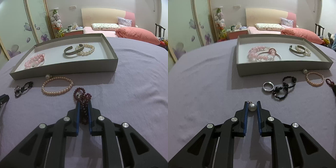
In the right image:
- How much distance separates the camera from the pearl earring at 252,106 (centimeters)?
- 11.9 cm from the camera.
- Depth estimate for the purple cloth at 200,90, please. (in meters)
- Maybe 0.151 m.
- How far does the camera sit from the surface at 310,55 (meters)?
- Roughly 0.236 m.
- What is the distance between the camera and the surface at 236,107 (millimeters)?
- 127 mm from the camera.
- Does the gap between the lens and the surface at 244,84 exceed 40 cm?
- No
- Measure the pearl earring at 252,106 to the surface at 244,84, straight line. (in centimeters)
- Straight line: 5.4 cm.
